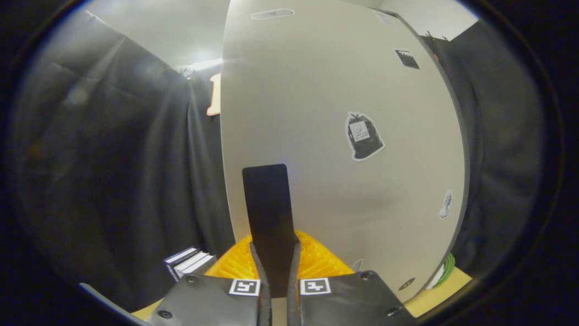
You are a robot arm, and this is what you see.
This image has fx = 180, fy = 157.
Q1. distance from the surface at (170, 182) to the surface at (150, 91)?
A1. 0.509 m

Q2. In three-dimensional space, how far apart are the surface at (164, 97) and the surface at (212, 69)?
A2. 0.352 m

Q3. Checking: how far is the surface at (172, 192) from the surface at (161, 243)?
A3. 0.296 m

